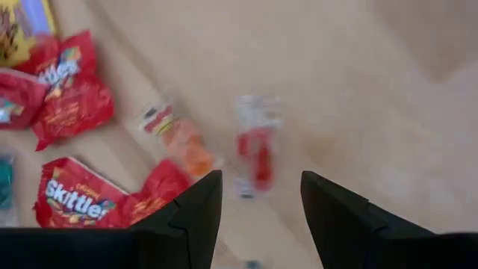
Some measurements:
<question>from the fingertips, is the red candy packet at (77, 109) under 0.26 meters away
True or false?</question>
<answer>True.</answer>
